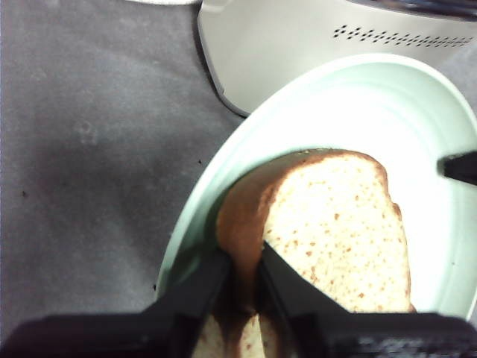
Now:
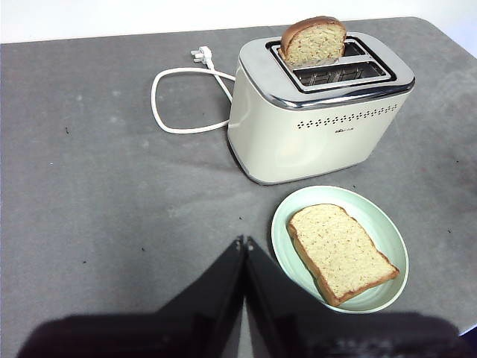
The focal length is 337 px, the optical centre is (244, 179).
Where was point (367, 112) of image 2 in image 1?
[435, 39]
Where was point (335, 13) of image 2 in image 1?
out of view
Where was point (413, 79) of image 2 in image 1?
out of view
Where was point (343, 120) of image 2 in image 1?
[400, 42]
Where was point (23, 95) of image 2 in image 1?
out of view
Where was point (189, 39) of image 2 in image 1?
out of view
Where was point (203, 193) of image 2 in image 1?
[146, 110]
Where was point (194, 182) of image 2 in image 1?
[132, 87]
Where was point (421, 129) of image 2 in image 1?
hidden
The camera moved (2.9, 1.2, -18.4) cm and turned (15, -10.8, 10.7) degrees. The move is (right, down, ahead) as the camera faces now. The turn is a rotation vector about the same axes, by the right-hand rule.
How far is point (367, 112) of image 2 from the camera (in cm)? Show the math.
Same point in image 1: (435, 39)
Lens distortion: small
Without the rotation = (435, 39) rotated by (-15, 10.8, -10.7) degrees = (483, 84)
Shift in x = 483 - 367 = 116 px
Pixels from centre = 483 - 244 = 239 px
Depth = (focal length * move right - pixels from centre * move ahead) / shift = (337 * 2.9 - 239 * (-18.4)) / 116 = (977.3 - (-4397.6)) / 116 = 5374.9 / 116 = 46.3 cm
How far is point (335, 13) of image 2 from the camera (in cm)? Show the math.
Same point in image 1: out of view, so can't triangulate
Estimated depth ≈ 94.3 cm
